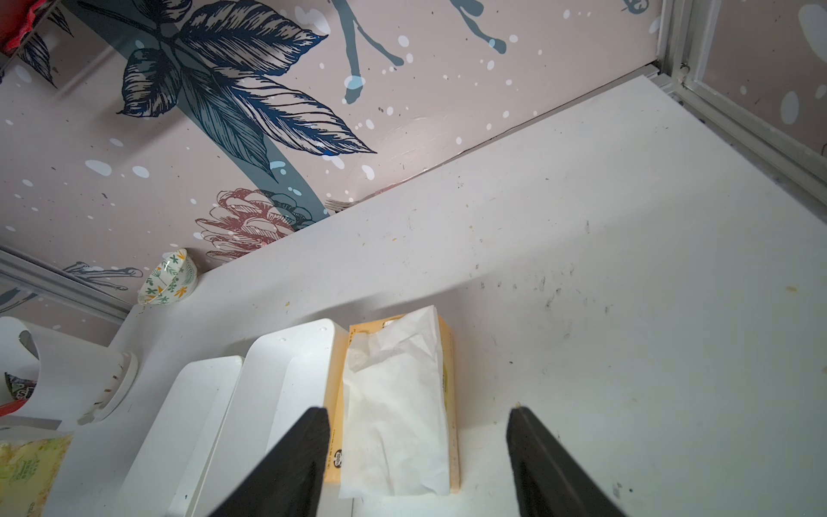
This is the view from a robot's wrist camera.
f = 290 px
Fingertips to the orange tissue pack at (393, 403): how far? It measures 0.138 meters.
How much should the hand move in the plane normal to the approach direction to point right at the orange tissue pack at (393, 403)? Move the gripper 0.018 meters left and 0.105 meters down.
